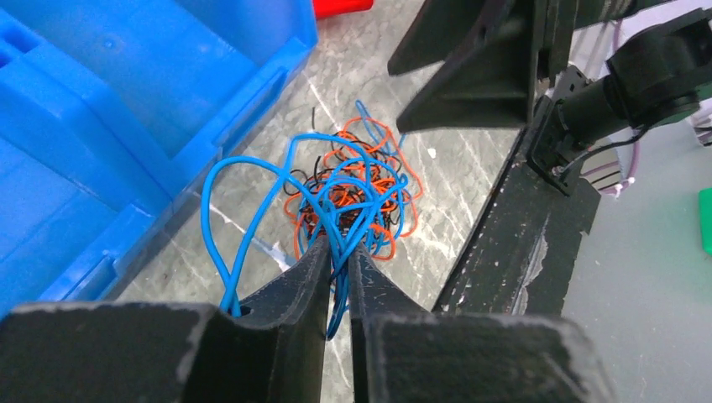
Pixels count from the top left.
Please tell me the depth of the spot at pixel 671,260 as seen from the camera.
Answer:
About 45.9 centimeters.
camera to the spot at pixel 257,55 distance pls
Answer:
About 28.5 centimeters.
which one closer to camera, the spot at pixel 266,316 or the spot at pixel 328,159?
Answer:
The spot at pixel 266,316.
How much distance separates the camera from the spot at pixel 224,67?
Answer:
About 28.2 centimeters.
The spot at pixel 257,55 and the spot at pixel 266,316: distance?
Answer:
About 26.1 centimeters.
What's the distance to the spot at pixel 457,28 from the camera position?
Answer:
About 25.0 centimeters.
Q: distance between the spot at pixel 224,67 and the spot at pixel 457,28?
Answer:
About 17.6 centimeters.
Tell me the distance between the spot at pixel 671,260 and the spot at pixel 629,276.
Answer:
About 10.0 centimeters.
